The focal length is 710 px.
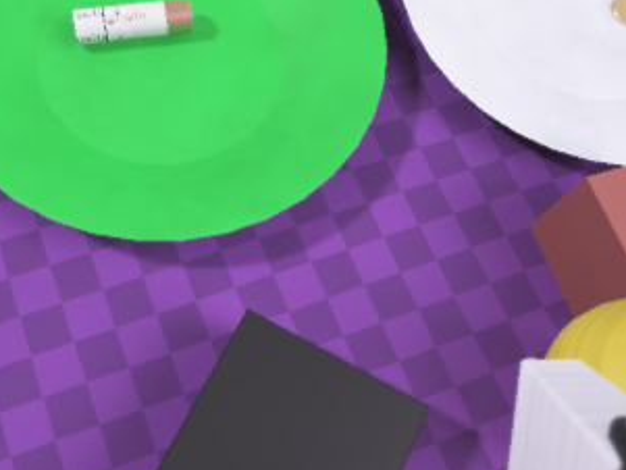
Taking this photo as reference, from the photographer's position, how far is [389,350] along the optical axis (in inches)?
10.97

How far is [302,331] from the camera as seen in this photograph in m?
0.28

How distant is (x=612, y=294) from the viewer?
0.896 feet

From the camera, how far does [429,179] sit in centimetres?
31.1

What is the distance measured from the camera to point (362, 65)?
305 mm

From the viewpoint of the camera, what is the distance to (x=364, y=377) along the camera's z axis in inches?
9.51

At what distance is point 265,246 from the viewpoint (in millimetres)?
286

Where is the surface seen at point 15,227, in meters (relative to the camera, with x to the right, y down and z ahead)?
(-0.118, -0.003, 0.270)

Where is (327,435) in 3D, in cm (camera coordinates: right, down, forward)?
(0.5, 6.6, 23.2)

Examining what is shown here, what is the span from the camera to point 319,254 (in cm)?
28.9
